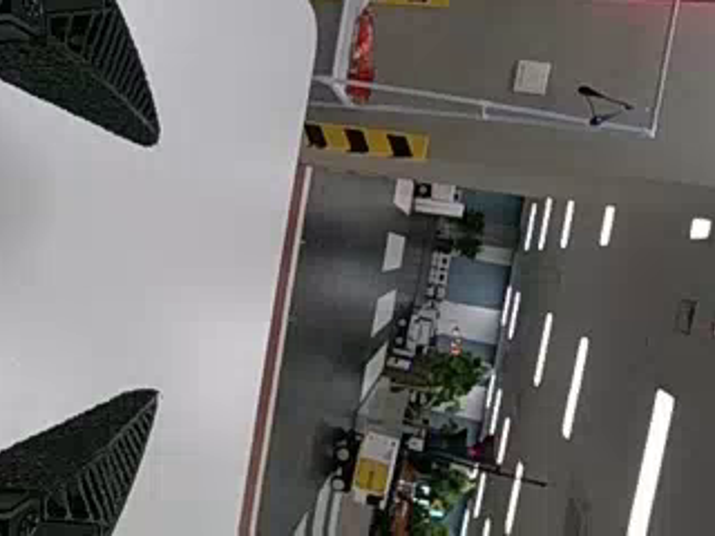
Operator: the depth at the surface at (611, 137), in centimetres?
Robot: 183.9 centimetres.
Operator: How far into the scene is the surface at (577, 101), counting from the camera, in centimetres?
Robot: 186.6 centimetres.
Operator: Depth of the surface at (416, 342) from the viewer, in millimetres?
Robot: 9466 millimetres.
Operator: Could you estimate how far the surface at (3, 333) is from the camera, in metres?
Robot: 0.246 metres.
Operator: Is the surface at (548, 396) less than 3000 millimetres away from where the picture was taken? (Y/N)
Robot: N.
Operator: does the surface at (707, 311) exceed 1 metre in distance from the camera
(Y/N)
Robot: Y.
